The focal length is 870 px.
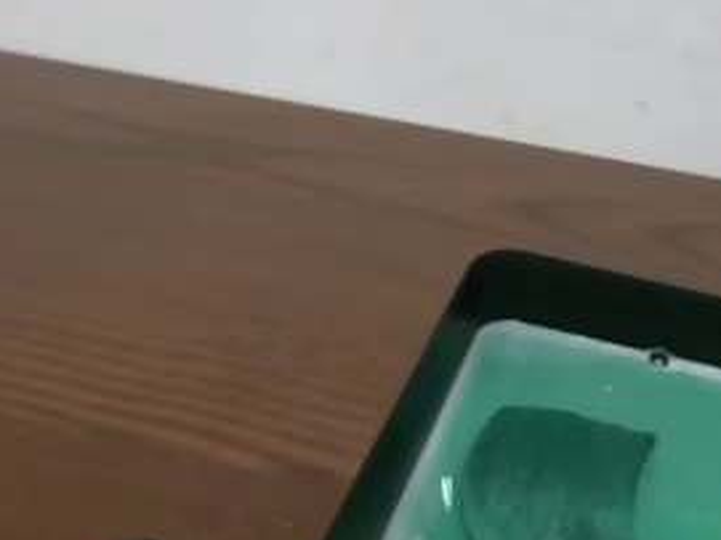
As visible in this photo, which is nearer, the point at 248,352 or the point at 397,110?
the point at 248,352

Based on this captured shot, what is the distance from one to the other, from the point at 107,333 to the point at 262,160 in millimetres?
189

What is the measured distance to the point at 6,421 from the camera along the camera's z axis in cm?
35.2

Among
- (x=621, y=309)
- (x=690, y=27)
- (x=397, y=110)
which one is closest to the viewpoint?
(x=621, y=309)

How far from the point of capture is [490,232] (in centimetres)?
49.5

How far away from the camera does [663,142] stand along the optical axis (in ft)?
1.889

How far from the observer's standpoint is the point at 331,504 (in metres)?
0.319

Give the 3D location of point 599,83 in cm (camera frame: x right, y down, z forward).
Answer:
(16.2, -12.6, 56.8)

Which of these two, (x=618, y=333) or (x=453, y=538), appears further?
(x=618, y=333)

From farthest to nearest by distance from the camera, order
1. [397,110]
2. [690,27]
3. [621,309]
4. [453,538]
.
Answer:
1. [397,110]
2. [690,27]
3. [621,309]
4. [453,538]

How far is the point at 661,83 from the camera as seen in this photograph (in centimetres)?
55.6

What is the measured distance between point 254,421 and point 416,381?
0.223 feet

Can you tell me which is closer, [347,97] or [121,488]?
[121,488]

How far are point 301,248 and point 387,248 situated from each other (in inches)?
1.77

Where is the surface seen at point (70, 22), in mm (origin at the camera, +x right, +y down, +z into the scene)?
(-201, -176, 662)

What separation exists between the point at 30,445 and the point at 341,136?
31.4cm

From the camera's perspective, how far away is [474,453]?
33.5cm

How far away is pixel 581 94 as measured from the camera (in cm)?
57.5

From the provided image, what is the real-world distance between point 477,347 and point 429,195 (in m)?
0.160

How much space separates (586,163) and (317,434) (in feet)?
1.051

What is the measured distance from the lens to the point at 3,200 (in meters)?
0.497

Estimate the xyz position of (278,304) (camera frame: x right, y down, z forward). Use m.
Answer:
(-0.037, 0.017, 0.427)

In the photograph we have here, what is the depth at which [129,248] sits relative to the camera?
1.519ft
